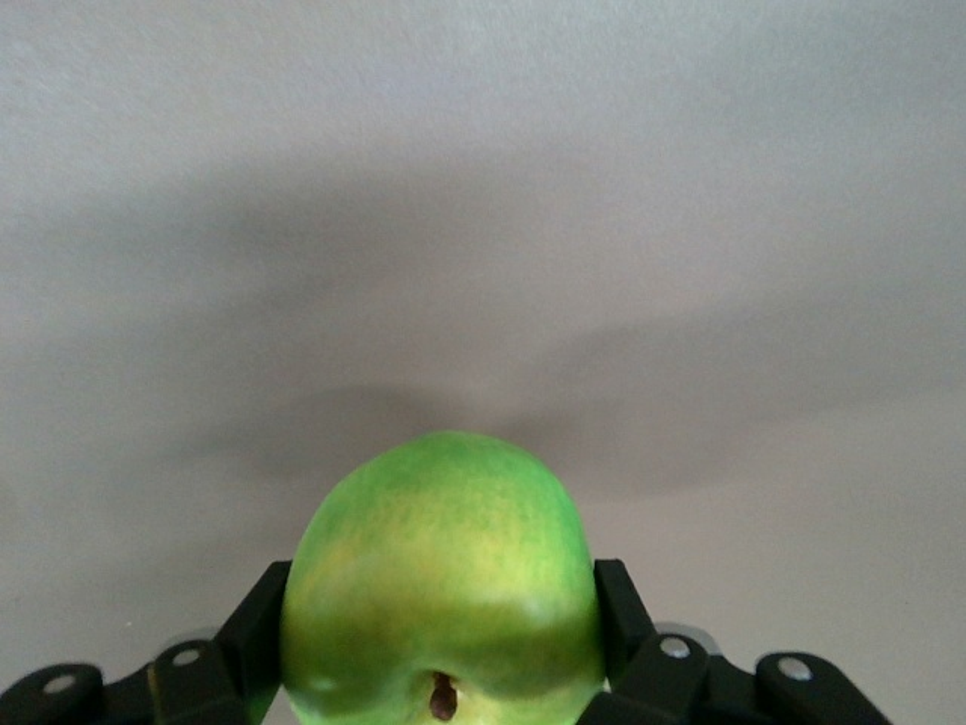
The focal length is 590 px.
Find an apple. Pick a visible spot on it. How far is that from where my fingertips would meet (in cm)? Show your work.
Where the fingertips would meet: pixel (447, 577), depth ≈ 16.4 cm
Apple: pixel (441, 600), depth ≈ 11.9 cm
Ahead = object depth − fingertip depth = 11.9 − 16.4 = -4.5 cm
Right of the fingertips ≈ 0.2 cm
Down from the fingertips ≈ -1.2 cm
Total distance = √(ahead² + right² + down²) = √((-4.5)² + 0.2² + (-1.2)²) = 4.7 cm
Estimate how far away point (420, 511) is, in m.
0.131
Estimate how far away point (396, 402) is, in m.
0.231
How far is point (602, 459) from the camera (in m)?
0.247
